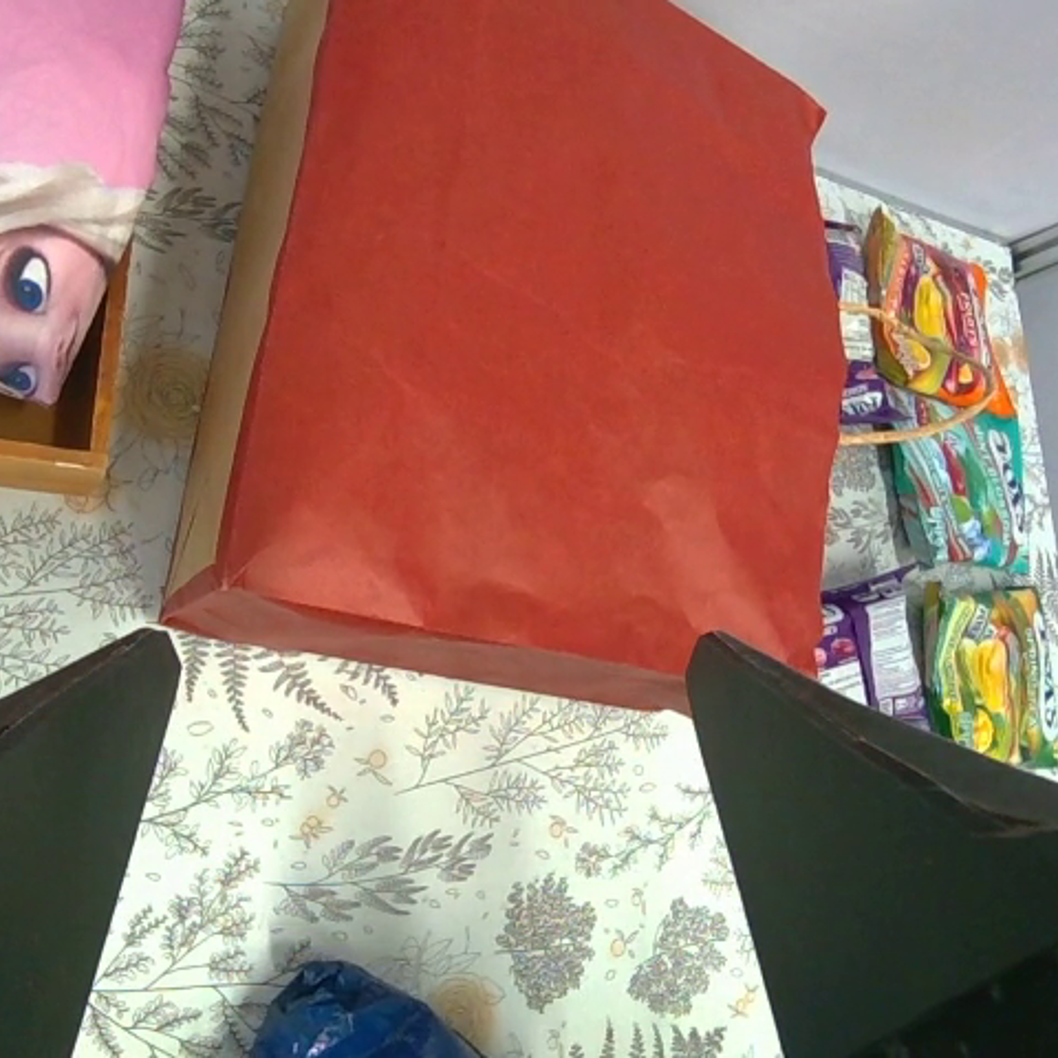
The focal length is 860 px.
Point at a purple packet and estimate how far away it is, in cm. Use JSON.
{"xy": [869, 406], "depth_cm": 59.5}
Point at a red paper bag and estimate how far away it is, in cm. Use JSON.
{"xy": [516, 446], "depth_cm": 30.4}
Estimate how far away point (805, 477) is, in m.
0.38
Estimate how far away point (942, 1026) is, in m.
0.08
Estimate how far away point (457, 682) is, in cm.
42.2
